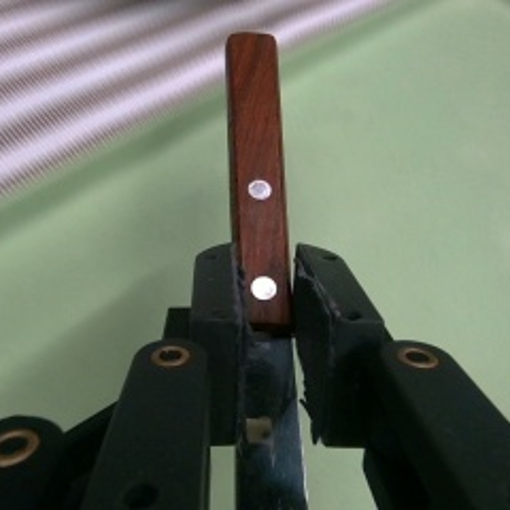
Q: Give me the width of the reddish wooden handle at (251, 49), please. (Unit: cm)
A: 1.1 cm
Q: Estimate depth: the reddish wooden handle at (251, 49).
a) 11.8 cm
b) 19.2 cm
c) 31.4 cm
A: a
